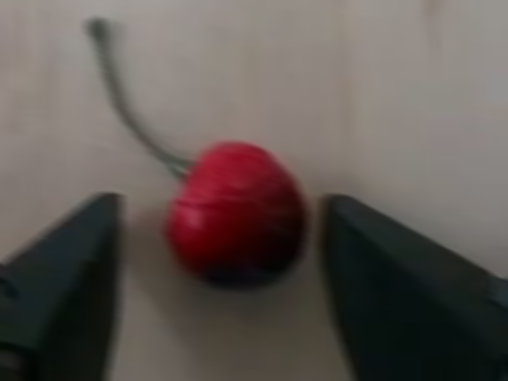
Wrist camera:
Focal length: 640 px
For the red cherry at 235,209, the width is 0.02 metres.
